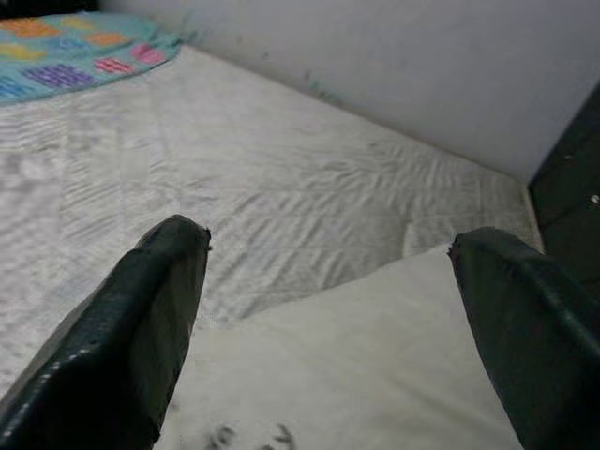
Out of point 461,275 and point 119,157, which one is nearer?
point 461,275

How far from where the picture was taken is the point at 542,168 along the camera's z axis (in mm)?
1147

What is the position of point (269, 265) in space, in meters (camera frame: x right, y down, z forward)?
(-0.050, 0.074, 0.633)

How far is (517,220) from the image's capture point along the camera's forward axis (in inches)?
38.29

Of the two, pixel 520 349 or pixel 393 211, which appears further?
pixel 393 211

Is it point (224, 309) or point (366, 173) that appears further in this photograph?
point (366, 173)

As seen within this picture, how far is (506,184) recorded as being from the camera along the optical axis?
1137mm

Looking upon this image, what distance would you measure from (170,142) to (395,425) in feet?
2.424

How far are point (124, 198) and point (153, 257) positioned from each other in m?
0.662

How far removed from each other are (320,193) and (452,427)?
583 millimetres

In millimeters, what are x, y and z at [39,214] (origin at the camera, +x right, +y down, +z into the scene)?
(-401, -10, 593)

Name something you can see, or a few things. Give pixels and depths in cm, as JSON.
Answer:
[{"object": "pillow", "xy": [355, 375], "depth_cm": 34.3}]

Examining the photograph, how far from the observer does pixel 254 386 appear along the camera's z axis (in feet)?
1.118

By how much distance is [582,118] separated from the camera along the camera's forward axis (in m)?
1.027

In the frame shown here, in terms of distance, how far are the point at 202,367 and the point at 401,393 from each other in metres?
0.188

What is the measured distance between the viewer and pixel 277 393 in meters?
0.332

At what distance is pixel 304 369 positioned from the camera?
34.7 centimetres

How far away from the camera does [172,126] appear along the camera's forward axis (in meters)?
0.920
